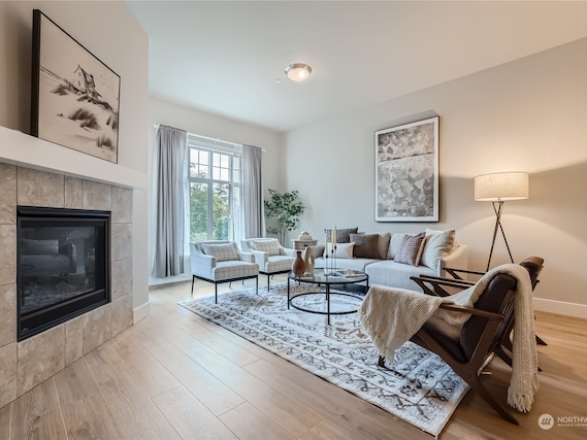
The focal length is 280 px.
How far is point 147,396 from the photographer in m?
1.65

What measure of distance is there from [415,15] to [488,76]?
173cm

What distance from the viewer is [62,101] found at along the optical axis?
1889 millimetres

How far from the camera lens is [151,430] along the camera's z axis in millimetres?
1386

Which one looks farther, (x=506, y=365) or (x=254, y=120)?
(x=254, y=120)

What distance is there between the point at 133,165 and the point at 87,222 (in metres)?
0.87

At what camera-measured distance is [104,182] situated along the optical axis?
241cm

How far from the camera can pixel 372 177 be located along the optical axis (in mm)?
4895

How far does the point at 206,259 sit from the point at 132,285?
98 centimetres

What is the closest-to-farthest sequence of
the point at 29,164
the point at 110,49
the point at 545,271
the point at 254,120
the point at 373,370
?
the point at 29,164
the point at 373,370
the point at 110,49
the point at 545,271
the point at 254,120

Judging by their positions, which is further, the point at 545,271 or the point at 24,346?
the point at 545,271

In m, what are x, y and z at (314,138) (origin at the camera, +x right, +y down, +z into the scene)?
(0.42, -1.70, 5.84)

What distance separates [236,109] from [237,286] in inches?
123

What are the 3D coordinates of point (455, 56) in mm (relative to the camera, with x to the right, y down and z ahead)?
(1937, -1969, 3417)

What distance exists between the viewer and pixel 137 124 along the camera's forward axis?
2939 millimetres

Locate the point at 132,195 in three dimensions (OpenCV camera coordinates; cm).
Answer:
(-167, -26, 284)

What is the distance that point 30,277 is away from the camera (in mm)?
1797

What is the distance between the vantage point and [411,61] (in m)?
3.52

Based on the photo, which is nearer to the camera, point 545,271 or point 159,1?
point 159,1

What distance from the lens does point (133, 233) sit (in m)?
2.90

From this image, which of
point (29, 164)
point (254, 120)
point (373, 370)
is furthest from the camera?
point (254, 120)

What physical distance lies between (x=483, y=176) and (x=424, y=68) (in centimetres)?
159

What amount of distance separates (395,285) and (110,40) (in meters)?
3.98
